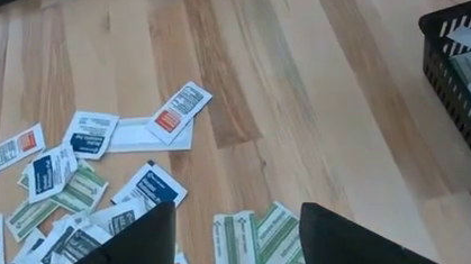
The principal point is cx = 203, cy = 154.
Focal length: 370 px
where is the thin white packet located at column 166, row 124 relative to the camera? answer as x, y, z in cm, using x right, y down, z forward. [-3.4, -2.8, 33.8]
